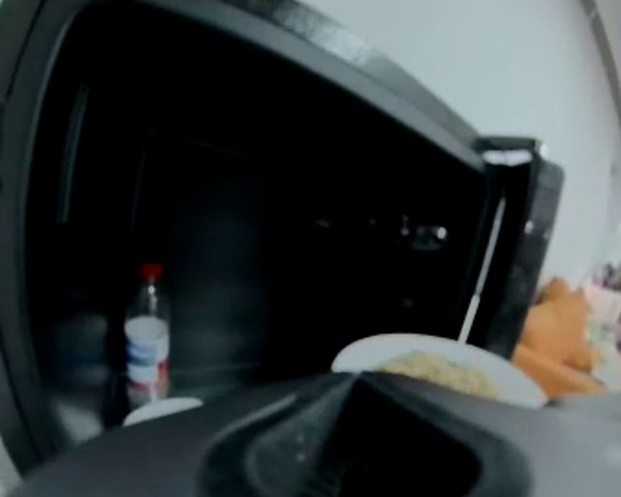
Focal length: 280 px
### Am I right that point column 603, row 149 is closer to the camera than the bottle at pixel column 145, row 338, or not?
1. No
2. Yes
1

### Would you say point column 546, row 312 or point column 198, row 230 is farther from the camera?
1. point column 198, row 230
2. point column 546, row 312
2

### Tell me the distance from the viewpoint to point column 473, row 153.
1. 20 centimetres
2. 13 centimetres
1

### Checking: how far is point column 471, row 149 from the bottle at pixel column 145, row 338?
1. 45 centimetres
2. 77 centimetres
1

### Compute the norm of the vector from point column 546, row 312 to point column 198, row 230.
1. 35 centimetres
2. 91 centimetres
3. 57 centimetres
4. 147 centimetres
4

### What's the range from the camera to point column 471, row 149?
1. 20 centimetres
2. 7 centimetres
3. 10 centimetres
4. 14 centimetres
1

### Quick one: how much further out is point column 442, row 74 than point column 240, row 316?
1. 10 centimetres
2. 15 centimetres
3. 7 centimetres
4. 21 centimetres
1

